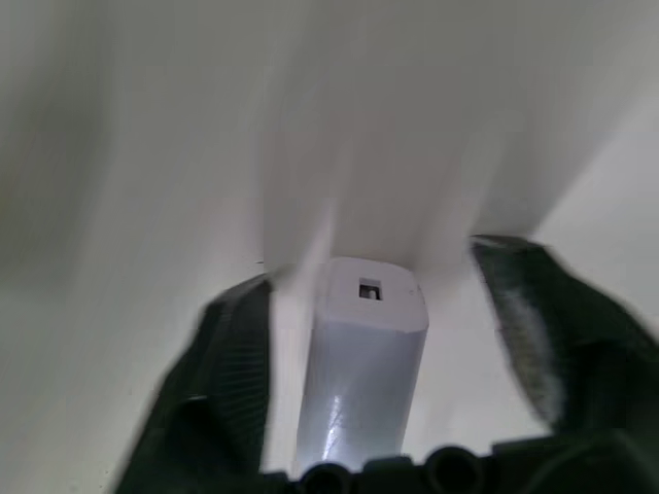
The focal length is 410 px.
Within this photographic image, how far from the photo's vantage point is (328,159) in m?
0.096

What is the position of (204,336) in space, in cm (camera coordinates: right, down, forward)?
(-2.2, 1.7, 7.5)

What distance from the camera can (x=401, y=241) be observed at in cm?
10.3

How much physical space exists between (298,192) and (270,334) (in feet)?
0.115

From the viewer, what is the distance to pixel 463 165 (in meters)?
0.094

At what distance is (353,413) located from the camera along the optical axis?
89 mm

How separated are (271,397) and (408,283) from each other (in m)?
0.040

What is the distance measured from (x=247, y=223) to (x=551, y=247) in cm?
7.5

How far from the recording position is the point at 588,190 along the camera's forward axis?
93mm

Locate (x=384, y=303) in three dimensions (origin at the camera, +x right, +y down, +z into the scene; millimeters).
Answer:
(13, 12, 89)

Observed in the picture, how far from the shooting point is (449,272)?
10.4 cm

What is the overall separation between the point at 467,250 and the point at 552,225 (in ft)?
0.066

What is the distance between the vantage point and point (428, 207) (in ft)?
0.324

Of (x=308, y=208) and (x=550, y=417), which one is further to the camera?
(x=308, y=208)

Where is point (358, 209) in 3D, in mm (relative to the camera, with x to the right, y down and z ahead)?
(9, -9, 101)

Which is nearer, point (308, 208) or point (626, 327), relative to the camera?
point (626, 327)

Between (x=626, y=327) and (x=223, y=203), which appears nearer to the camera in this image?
(x=626, y=327)

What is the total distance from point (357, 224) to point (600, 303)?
0.054 m

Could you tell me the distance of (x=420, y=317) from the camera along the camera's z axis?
0.087 m

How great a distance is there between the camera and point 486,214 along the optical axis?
0.097 m
